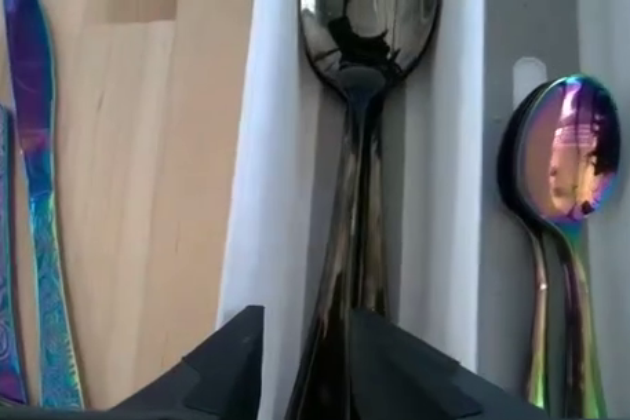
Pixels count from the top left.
Carrying the rainbow spoon at x=565, y=138 to the black spoon at x=361, y=35 means a horizontal move to the left in the frame.
The way the black spoon at x=361, y=35 must go, vertically in the frame, to land at the rainbow spoon at x=565, y=138 is down.
